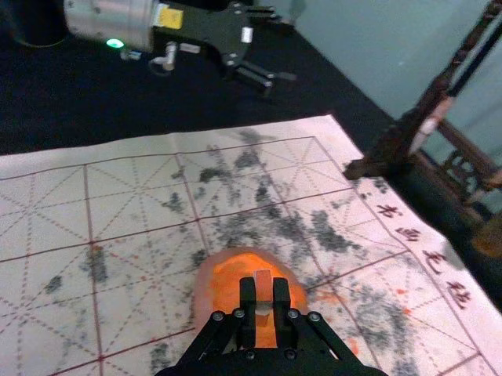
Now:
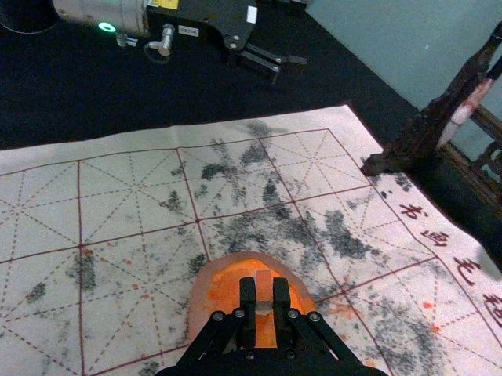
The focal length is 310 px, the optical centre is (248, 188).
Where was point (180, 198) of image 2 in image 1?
[180, 199]
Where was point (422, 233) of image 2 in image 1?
[396, 230]
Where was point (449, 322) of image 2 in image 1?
[419, 305]
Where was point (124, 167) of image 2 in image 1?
[128, 170]
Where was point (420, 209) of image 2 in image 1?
[395, 209]
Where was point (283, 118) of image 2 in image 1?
[273, 126]
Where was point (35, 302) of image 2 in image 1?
[53, 293]
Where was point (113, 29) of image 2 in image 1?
[120, 45]
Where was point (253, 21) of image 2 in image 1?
[248, 41]
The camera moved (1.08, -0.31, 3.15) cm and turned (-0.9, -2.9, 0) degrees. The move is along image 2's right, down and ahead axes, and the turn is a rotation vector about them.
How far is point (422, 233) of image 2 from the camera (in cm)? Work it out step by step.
In image 1: (396, 230)
Lens distortion: small
Corrected for the turn = (396, 230) rotated by (0.9, 2.9, 0) degrees = (415, 226)
Disparity in x = 415 - 422 = -7 px, too small to triangulate
Depth by eye ~ 30.2 cm
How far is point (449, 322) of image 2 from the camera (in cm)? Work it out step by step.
In image 1: (419, 305)
Lens distortion: small
Corrected for the turn = (419, 305) rotated by (0.9, 2.9, 0) degrees = (439, 303)
Disparity in y = 303 - 322 = -19 px
Pixels from centre = 303 - 188 = 115 px
Depth = (focal length * move down - pixels from centre * move ahead) / disparity = (310 * (-0.31) - 115 * 3.15) / (-19) = (-96.1 - 362.25) / (-19) = -458.35 / (-19) = 24.1 cm
